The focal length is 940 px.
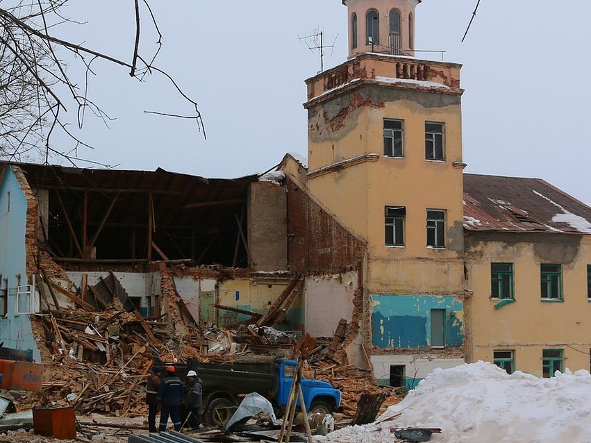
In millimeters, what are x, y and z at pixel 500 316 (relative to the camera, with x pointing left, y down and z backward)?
(-7884, 3675, -36937)

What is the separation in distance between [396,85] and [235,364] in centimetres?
1449

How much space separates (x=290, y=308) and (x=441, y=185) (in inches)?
321

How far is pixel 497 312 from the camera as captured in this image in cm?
3687

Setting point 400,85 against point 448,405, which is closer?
point 448,405

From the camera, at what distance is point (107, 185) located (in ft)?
124

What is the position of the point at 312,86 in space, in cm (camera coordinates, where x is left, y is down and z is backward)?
(-70, -547, -3819)

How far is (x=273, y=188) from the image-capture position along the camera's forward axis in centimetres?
4039

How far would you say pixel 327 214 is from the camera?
1457 inches

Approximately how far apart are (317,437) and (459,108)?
1790 centimetres

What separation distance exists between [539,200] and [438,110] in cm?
919

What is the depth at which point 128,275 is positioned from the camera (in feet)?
123

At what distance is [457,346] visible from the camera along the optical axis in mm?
35738

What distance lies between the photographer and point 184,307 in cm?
3575

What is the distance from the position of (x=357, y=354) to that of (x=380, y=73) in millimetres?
10359

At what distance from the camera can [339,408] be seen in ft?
87.6

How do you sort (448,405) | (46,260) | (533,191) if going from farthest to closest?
(533,191), (46,260), (448,405)

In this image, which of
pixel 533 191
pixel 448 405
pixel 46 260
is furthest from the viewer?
pixel 533 191

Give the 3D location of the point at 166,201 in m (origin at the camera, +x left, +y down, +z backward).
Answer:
(5.50, -0.87, -39.98)

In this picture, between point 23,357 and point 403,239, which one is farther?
point 403,239

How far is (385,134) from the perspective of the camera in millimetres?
35213

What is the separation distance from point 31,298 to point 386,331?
41.8 feet

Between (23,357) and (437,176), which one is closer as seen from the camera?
(23,357)
